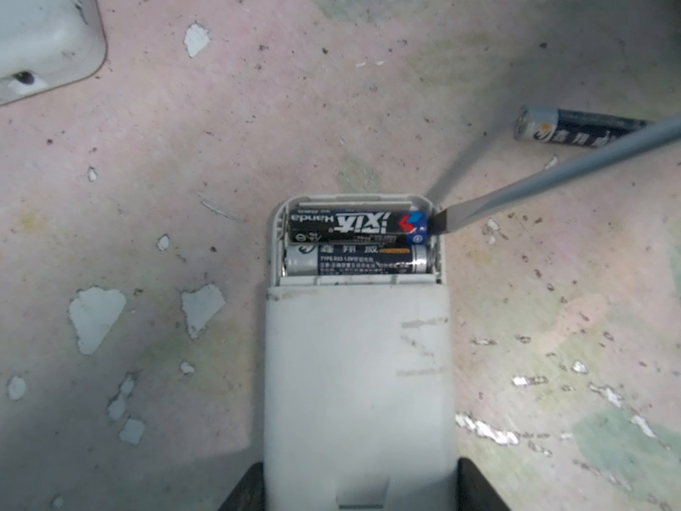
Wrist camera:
How far into the scene is the white remote control located at column 355, row 374, counting from the camera?
(A) 8.3cm (B) 17.5cm

A

Distance, the point at column 195, row 402 to the white remote control located at column 355, row 374?
(A) 5.5cm (B) 3.1cm

A

how far between the point at column 116, row 396 and the point at column 198, row 347
(A) 5.3cm (B) 3.0cm

B

Give me the range from the camera to the point at column 19, row 471.
(A) 10.0cm (B) 4.8cm (C) 2.3cm

A

So how far away from us is the point at column 657, row 73 in this picture?
(A) 17.7cm (B) 11.6cm (C) 5.0cm (D) 7.6cm

B

Please estimate how far the point at column 19, row 471 lies from the point at column 598, row 462.
(A) 29.5cm (B) 18.3cm (C) 11.4cm (D) 47.6cm

B

How far does the point at column 657, row 73 sit from the point at column 521, row 231?
(A) 13.7cm (B) 7.7cm

B

Could you estimate how far the point at column 116, row 396 is from the camera?
(A) 10.4cm (B) 14.8cm

A

